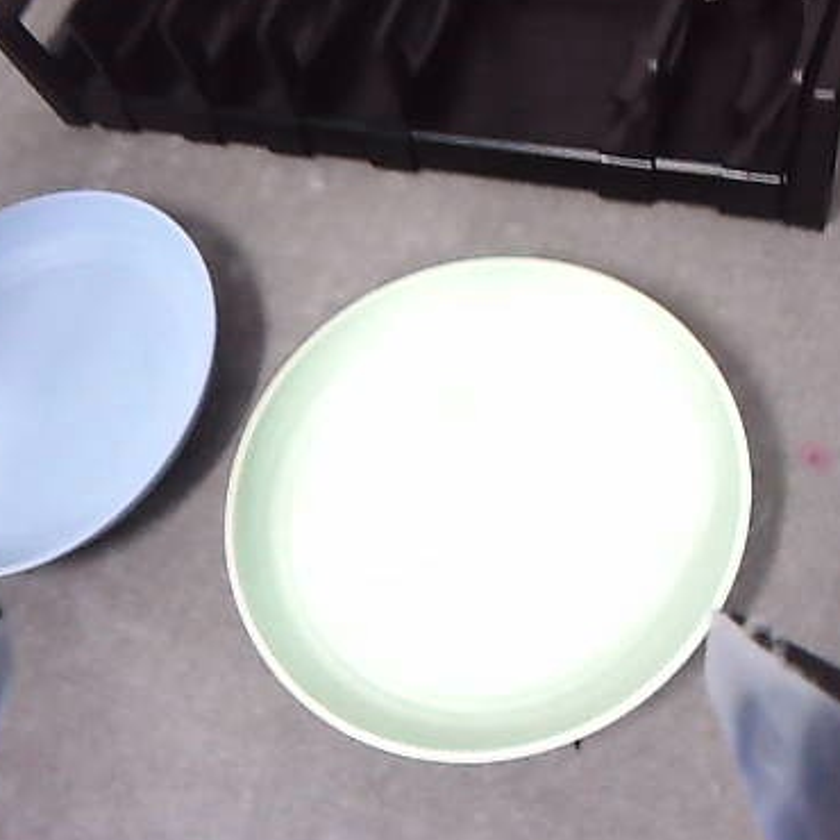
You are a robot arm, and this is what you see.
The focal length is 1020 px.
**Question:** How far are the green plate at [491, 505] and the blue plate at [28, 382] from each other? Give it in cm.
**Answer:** About 24.1 centimeters

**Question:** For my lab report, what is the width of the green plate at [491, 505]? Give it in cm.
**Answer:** About 20.1 centimeters

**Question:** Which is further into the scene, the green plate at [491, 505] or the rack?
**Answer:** The rack

